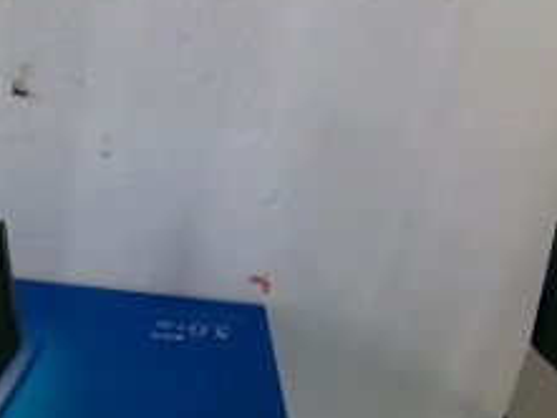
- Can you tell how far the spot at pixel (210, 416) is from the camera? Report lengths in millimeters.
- 182 millimeters
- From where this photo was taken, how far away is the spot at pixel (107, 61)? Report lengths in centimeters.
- 21.9 centimeters
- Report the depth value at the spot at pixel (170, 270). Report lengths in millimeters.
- 252 millimeters
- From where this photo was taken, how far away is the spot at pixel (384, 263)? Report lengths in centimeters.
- 26.7 centimeters
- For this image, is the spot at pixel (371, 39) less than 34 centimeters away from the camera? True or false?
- true
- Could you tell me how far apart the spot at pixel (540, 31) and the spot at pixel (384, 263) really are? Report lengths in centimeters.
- 11.9 centimeters
